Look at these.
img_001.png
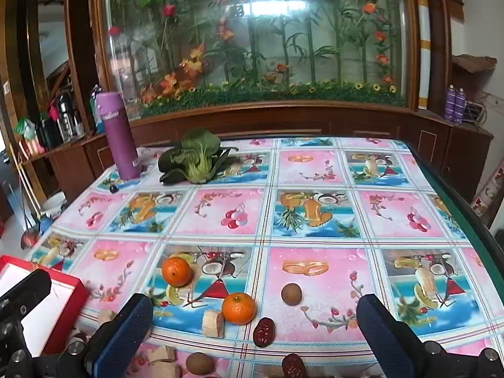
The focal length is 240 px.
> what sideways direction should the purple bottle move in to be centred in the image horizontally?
right
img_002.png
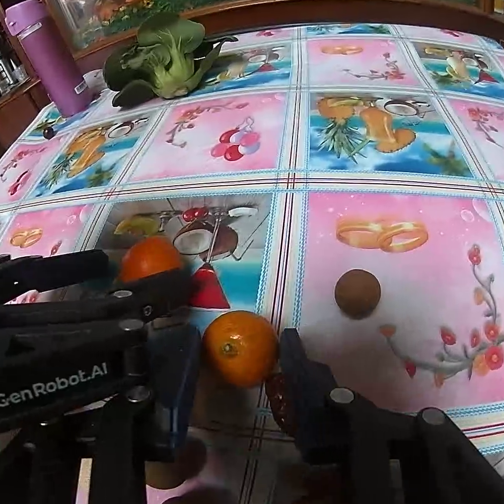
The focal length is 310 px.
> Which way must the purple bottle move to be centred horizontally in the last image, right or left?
right
